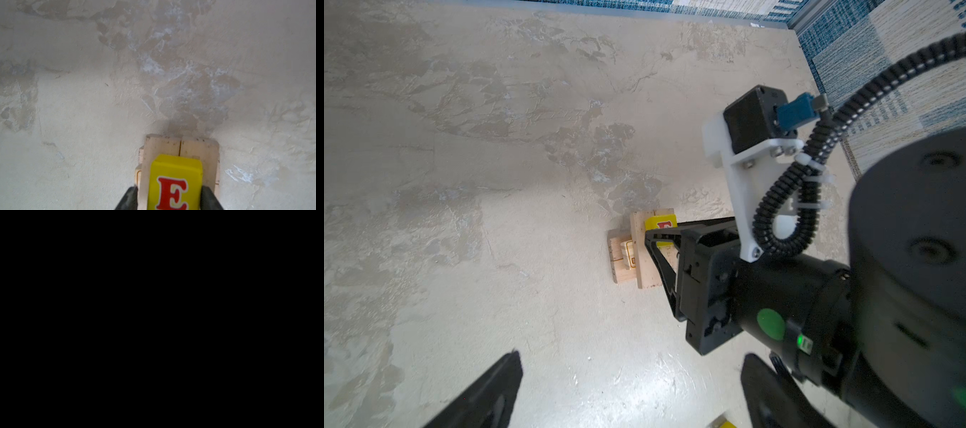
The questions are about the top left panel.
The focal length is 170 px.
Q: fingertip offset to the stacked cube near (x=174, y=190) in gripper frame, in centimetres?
0.4 cm to the right, 0.7 cm up, 0.0 cm forward
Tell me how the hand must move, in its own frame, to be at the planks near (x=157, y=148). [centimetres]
0.6 cm to the left, 1.1 cm up, 2.7 cm forward
